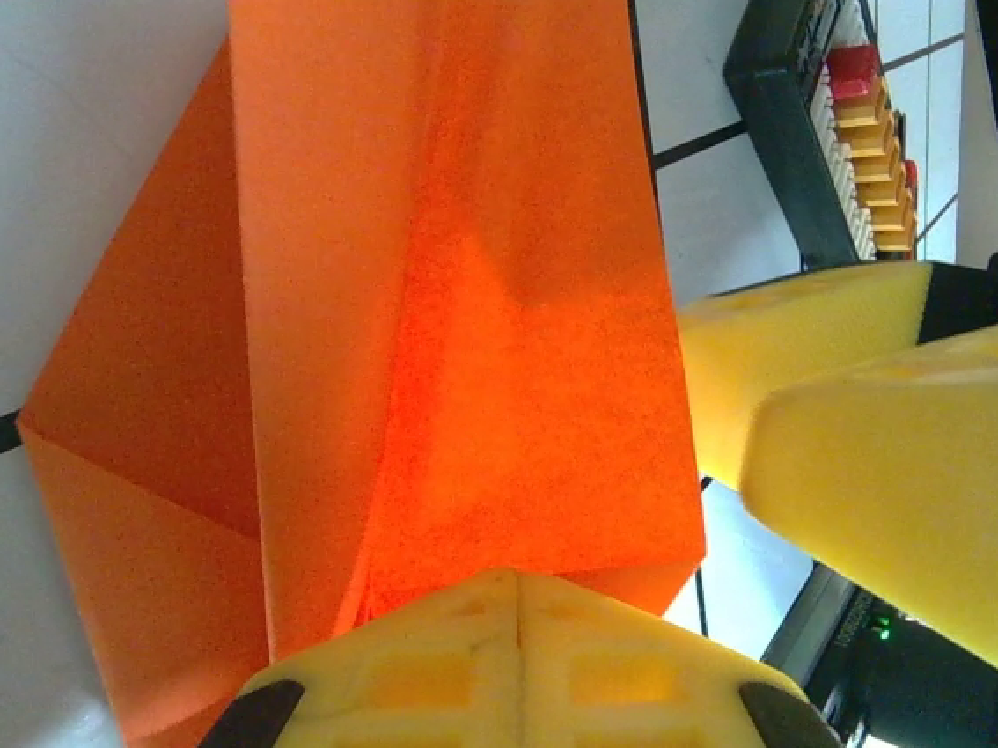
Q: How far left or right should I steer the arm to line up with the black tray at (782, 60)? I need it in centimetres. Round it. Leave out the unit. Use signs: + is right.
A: 8
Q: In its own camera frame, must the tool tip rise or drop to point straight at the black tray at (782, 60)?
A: up
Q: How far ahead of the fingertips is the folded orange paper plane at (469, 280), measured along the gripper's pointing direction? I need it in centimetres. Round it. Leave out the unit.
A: 4
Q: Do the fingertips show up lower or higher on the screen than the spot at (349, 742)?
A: higher
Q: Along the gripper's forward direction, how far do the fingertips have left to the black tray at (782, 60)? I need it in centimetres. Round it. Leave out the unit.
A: 14
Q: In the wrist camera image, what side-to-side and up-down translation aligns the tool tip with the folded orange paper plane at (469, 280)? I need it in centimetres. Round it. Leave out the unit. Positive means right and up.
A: [-1, 3]
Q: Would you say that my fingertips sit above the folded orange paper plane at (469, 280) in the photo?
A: no
